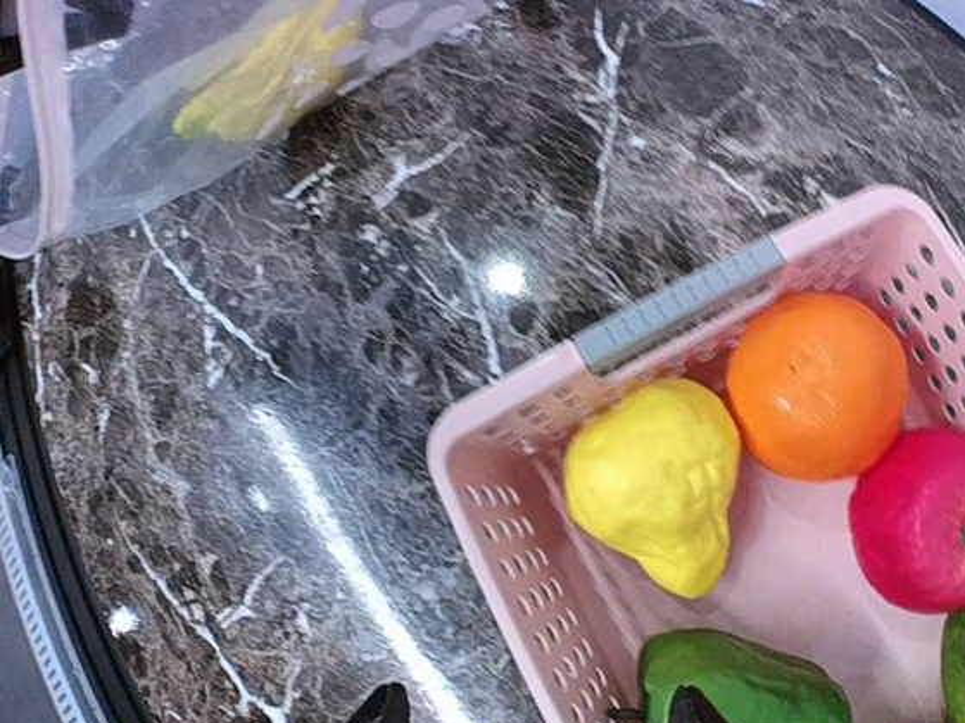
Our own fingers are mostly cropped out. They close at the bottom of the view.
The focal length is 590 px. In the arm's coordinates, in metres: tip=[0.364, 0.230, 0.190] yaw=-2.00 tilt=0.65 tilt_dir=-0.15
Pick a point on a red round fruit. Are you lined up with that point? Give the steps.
Red round fruit: pixel (938, 516)
Where the gripper would land if lowered straight down: (618, 591)
Error right in the picture: about 0.124 m
Error up in the picture: about 0.028 m
Picture right, in the arm's axes = (cos(yaw), sin(yaw)) = (cos(-2.00), sin(-2.00)) = (-0.416, -0.909)
Picture up, in the arm's axes = (-sin(yaw), cos(yaw)) = (0.909, -0.416)
Move = error right * picture right + error up * picture up = 0.124 * (-0.416, -0.909) + 0.028 * (0.909, -0.416) = (-0.026, -0.124) m
New position = tip + move = (0.364, 0.230) + (-0.026, -0.124) = (0.338, 0.106) m
Length of the move = sqrt((-0.026)^2 + (-0.124)^2) = 0.127 m
Lined up (within 0.02 m)? 0.127 >= 0.02, so no
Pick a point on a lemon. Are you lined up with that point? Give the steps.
Lemon: pixel (649, 470)
Where the gripper would land if lowered straight down: (618, 591)
Error right in the picture: about 0.017 m
Error up in the picture: about 0.051 m
Picture right, in the arm's axes = (cos(yaw), sin(yaw)) = (cos(-2.00), sin(-2.00)) = (-0.416, -0.909)
Picture up, in the arm's axes = (-sin(yaw), cos(yaw)) = (0.909, -0.416)
Move = error right * picture right + error up * picture up = 0.017 * (-0.416, -0.909) + 0.051 * (0.909, -0.416) = (0.039, -0.037) m
New position = tip + move = (0.364, 0.230) + (0.039, -0.037) = (0.403, 0.193) m
Length of the move = sqrt(0.039^2 + (-0.037)^2) = 0.054 m
Lined up (within 0.02 m)? 0.054 >= 0.02, so no
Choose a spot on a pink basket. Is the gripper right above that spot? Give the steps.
Pink basket: pixel (577, 608)
Where the gripper would land if lowered straight down: (618, 591)
Error right in the picture: about -0.018 m
Error up in the picture: about -0.007 m
Picture right, in the arm's axes = (cos(yaw), sin(yaw)) = (cos(-2.00), sin(-2.00)) = (-0.416, -0.909)
Picture up, in the arm's axes = (-sin(yaw), cos(yaw)) = (0.909, -0.416)
Move = error right * picture right + error up * picture up = -0.018 * (-0.416, -0.909) + (-0.007) * (0.909, -0.416) = (0.001, 0.019) m
New position = tip + move = (0.364, 0.230) + (0.001, 0.019) = (0.365, 0.249) m
Length of the move = sqrt(0.001^2 + 0.019^2) = 0.019 m
Lined up (within 0.02 m)? 0.019 < 0.02, so yes
